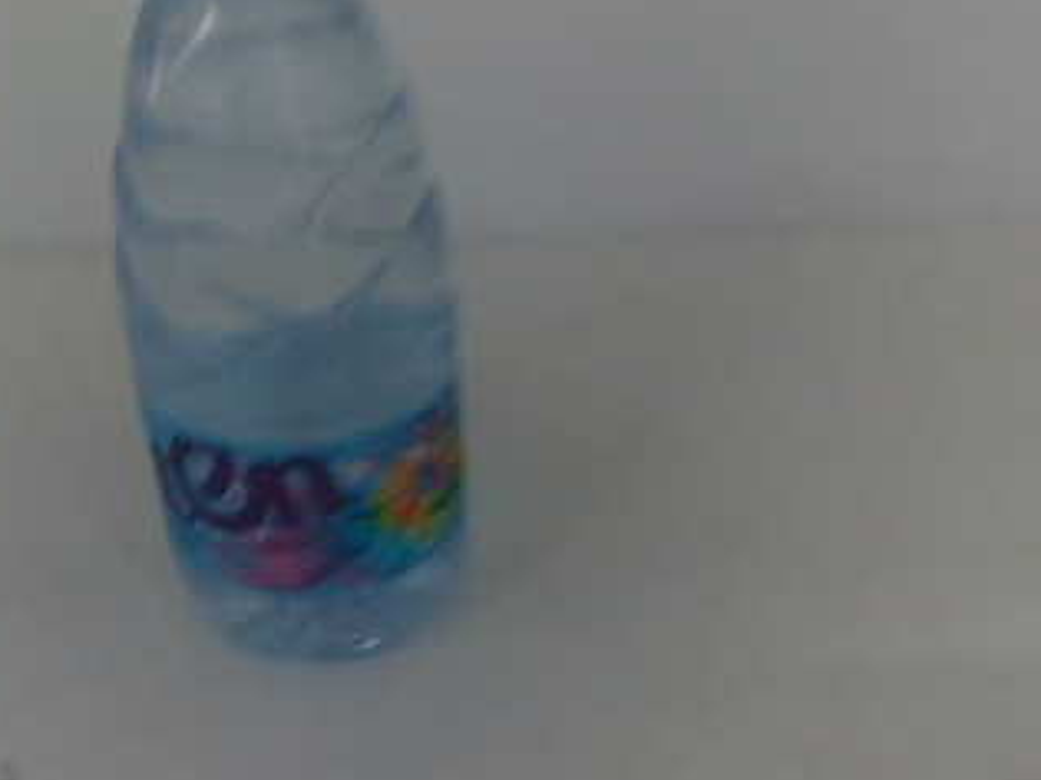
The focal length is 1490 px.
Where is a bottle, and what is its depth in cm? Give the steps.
Pixel: (282, 242)
Endpoints: (120, 293), (443, 266)
Size in the image = sqrt((443 - 120)^2 + (293 - 266)^2) = 324 px
Actual size: about 6.1 cm
Distance = focal length * actual size / size in the image = 1490 * 6.1 / 324 = 28.1 cm
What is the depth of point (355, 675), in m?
0.324
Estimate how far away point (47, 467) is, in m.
0.392
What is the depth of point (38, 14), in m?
0.453
